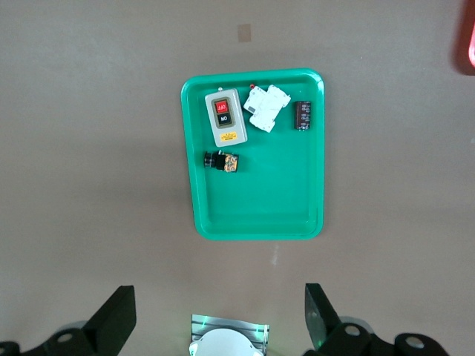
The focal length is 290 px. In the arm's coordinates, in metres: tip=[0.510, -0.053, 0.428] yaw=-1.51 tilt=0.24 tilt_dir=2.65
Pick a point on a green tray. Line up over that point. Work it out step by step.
Green tray: at (269, 200)
Going straight down, the gripper lands at: (262, 149)
Error right in the image ~ 0.016 m
Error up in the image ~ -0.108 m
Image right, in the arm's axes = (cos(yaw), sin(yaw)) = (cos(-1.51), sin(-1.51)) = (0.061, -0.998)
Image up, in the arm's axes = (-sin(yaw), cos(yaw)) = (0.998, 0.061)
Move = error right * image right + error up * image up = 0.016 * (0.061, -0.998) + (-0.108) * (0.998, 0.061) = (-0.107, -0.023) m
New position = tip + move = (0.510, -0.053) + (-0.107, -0.023) = (0.403, -0.076) m
Distance to move = sqrt((-0.107)**2 + (-0.023)**2) = 0.109 m
Lined up before the move (within 0.02 m)? 0.109 >= 0.02, so no
